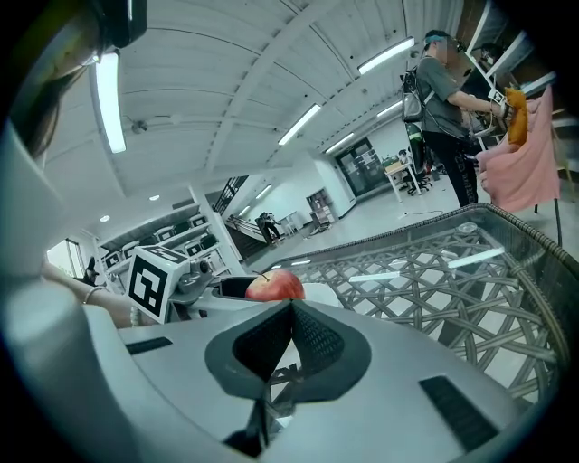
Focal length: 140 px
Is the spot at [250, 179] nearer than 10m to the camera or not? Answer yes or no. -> Yes
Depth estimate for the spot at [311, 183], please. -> Roughly 4.7m
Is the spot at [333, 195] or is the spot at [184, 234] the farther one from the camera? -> The spot at [333, 195]
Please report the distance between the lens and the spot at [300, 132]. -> Roughly 3.5m
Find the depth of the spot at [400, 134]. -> Roughly 3.9m
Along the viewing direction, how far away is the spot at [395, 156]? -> Roughly 2.5m
